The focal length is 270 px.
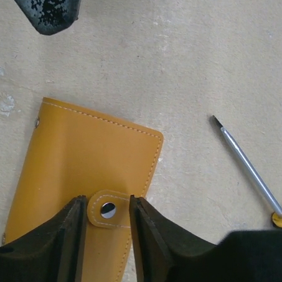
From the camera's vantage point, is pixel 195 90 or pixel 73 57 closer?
pixel 73 57

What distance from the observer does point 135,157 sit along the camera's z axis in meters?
0.16

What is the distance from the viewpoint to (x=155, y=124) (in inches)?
7.61

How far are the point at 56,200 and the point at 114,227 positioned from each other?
38 mm

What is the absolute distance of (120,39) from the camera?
179mm

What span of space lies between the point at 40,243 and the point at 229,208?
0.18 m

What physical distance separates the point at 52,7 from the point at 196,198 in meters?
0.17

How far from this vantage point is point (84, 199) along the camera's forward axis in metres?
0.13

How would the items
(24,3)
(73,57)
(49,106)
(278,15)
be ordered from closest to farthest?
(24,3)
(49,106)
(73,57)
(278,15)

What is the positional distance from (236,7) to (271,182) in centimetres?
13.9

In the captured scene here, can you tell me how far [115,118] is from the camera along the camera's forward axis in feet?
0.50

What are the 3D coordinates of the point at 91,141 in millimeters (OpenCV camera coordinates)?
(-28, 0, 150)

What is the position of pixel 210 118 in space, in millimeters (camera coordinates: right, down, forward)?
(50, -17, 207)

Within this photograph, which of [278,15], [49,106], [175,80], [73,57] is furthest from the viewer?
[278,15]

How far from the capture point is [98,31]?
17.4 centimetres

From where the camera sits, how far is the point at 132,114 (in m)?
0.19

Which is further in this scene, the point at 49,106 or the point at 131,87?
the point at 131,87

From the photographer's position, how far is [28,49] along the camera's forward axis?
16.1 centimetres

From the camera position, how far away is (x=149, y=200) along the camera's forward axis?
0.20 m

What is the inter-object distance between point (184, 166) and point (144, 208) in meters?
0.09

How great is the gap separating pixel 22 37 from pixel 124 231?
13.5cm

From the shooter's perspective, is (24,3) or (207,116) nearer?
(24,3)

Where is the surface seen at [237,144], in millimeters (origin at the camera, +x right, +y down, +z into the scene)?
(71, 2, 209)
